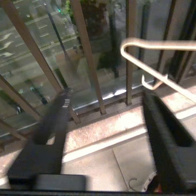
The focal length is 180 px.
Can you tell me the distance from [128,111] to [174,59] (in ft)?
1.003

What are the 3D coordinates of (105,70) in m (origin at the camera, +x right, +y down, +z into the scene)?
(0.028, -0.101, 0.665)

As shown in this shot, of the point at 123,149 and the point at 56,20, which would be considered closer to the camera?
the point at 56,20

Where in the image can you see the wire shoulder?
(189,46)

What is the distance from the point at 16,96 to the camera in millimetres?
591

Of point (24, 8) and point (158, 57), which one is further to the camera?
point (158, 57)

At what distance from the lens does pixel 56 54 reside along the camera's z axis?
0.534 m

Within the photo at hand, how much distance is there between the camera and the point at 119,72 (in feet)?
2.303

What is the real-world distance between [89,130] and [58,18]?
0.535 m

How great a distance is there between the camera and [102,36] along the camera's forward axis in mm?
532

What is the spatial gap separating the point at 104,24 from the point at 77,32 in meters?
0.081

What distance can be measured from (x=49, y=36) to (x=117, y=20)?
0.195 meters

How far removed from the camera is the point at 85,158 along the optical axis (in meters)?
1.016

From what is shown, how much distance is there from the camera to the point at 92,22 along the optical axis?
0.483m

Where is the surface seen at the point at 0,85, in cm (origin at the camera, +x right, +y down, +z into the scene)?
(-30.5, -3.9, 53.8)

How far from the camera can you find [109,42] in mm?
560

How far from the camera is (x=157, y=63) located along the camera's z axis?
0.692 meters

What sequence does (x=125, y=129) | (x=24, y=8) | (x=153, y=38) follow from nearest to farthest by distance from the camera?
1. (x=24, y=8)
2. (x=153, y=38)
3. (x=125, y=129)
